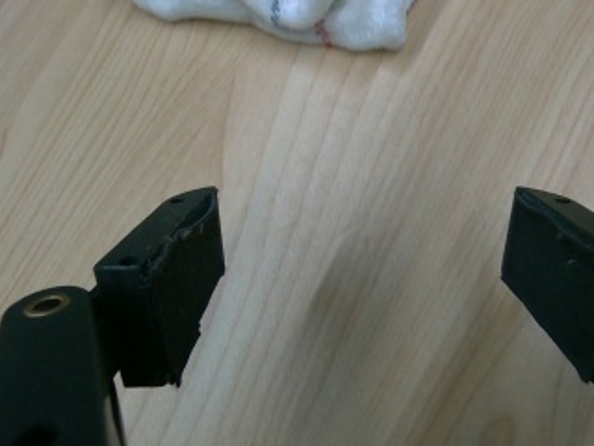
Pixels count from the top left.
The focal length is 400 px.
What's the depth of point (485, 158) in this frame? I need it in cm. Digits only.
12.0
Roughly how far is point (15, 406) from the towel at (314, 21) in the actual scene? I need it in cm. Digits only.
13.9
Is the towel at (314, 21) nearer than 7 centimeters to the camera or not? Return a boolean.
false
